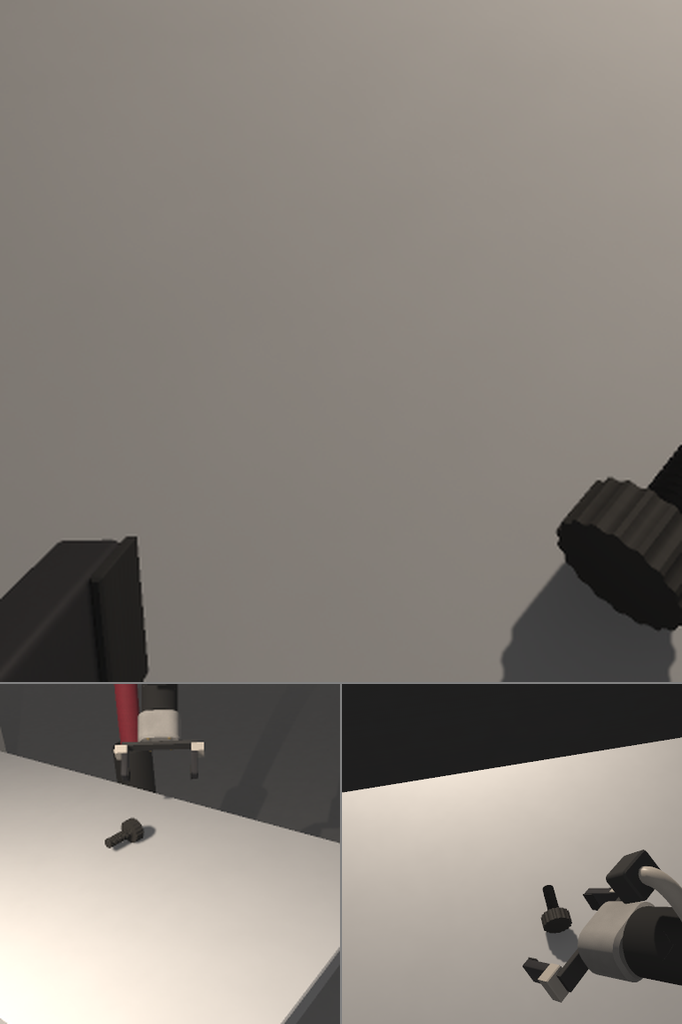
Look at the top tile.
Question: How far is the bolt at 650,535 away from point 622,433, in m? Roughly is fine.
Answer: ~0.06 metres.

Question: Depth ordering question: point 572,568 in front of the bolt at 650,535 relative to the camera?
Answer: No.

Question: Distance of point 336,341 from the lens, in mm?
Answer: ~284 millimetres.

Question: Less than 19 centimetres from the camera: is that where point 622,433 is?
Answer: No.

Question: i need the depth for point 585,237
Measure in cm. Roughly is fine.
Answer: ~30 centimetres.

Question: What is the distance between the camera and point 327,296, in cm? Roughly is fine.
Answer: ~30 centimetres.

